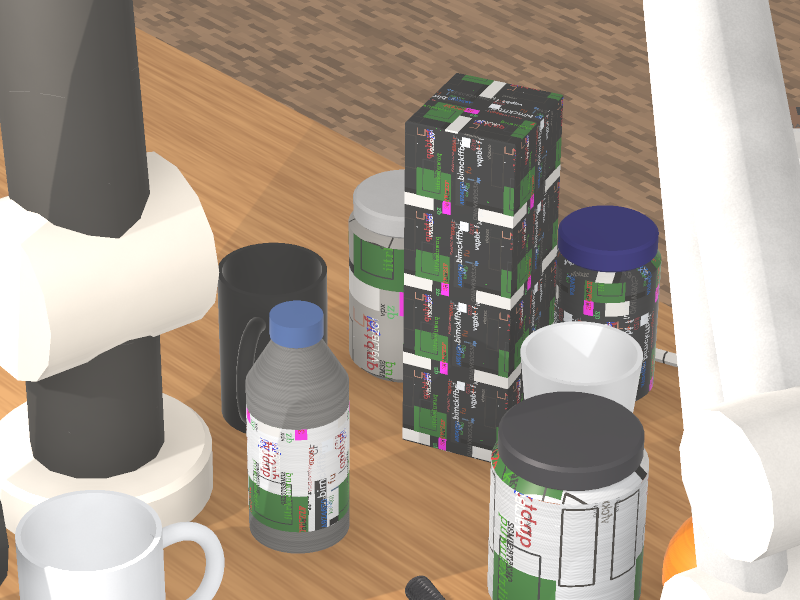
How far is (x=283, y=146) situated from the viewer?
1.969 meters

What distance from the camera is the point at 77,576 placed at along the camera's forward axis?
1.362 meters

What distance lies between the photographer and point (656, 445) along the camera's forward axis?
163.0 centimetres

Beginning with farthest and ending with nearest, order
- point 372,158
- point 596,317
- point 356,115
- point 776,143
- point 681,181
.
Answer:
point 356,115 → point 372,158 → point 596,317 → point 681,181 → point 776,143

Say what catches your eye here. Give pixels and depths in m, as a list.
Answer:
- jar (567, 500): 1.417 m
- bottle (298, 436): 1.490 m

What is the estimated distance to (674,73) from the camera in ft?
3.177

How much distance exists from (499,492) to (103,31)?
325 mm

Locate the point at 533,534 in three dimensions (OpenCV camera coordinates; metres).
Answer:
(0.072, 0.126, 1.433)

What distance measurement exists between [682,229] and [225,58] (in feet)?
8.956

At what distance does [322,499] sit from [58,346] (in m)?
0.179

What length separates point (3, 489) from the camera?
5.021 ft

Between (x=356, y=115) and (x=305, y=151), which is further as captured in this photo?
(x=356, y=115)

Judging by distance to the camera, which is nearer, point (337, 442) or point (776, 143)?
point (776, 143)

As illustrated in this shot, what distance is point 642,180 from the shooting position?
3.485 metres

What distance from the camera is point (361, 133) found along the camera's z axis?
141.55 inches

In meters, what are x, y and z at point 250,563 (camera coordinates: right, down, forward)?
(-0.085, 0.150, 1.523)

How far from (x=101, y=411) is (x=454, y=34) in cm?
241.3

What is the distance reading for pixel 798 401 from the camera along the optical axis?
2.849 feet
